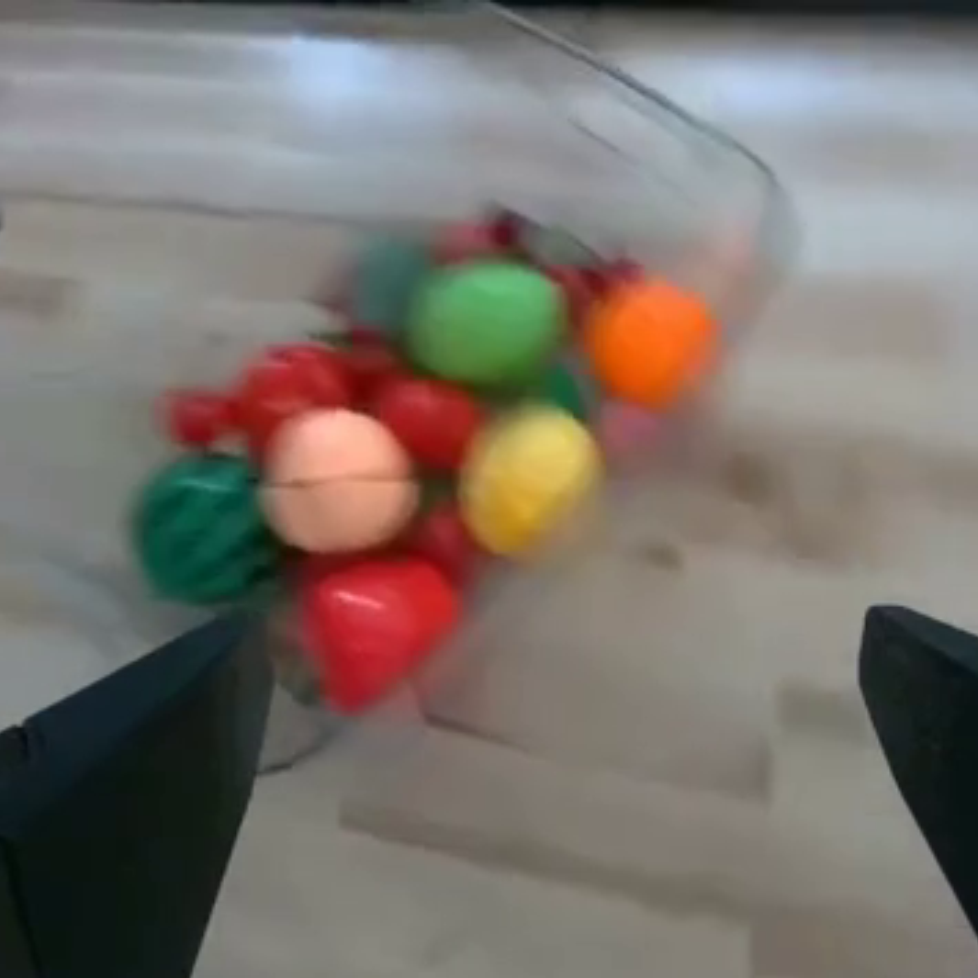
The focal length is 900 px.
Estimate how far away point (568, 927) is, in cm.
31.7
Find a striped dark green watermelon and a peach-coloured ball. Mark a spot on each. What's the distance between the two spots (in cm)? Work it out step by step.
Striped dark green watermelon: pixel (202, 541), depth ≈ 33.1 cm
Peach-coloured ball: pixel (337, 477), depth ≈ 30.9 cm
Gap across the image ≈ 5.9 cm
Depth gap = 33.1 - 30.9 = 2.2 cm
Total distance = sqrt(gap across the image^2 + depth gap^2) = sqrt(5.9^2 + 2.2^2) = 6.3 cm
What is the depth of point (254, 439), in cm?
34.9
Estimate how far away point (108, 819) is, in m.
0.068
